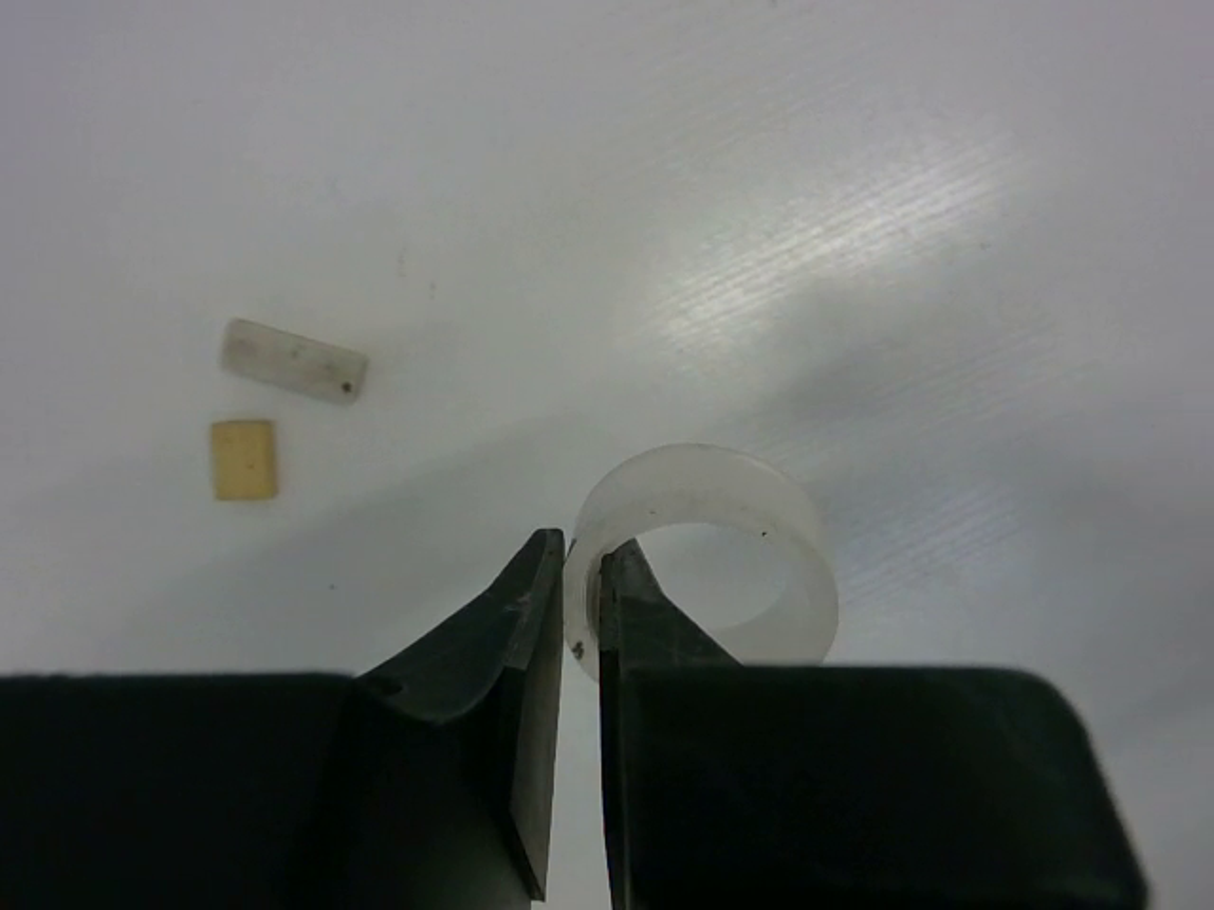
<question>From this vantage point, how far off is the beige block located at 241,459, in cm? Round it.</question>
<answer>30 cm</answer>
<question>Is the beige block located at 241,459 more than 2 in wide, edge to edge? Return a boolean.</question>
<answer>false</answer>
